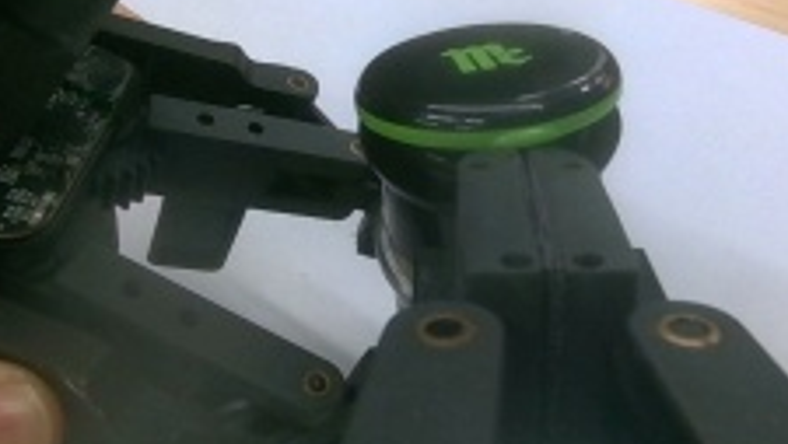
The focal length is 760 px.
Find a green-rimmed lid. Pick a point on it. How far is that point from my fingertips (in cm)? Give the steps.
Where the fingertips would meet: pixel (510, 204), depth ~ 11.2 cm
Green-rimmed lid: pixel (485, 85), depth ~ 12.4 cm
Forward = object depth - fingertip depth = 12.4 - 11.2 = 1.2 cm
Right of the fingertips ~ -0.3 cm
Down from the fingertips ~ -1.9 cm
Total distance = sqrt(forward**2 + right**2 + down**2) = sqrt(1.2**2 + (-0.3)**2 + (-1.9)**2) = 2.3 cm
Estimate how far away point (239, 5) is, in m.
0.35
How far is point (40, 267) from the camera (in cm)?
9.7
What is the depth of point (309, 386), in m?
0.10
